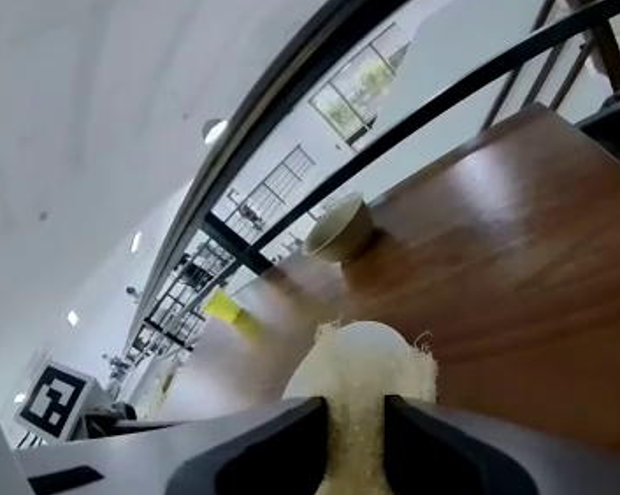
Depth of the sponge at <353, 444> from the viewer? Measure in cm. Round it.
9
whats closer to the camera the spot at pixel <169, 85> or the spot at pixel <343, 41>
spot at pixel <343, 41>
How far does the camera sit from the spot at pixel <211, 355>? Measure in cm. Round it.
60
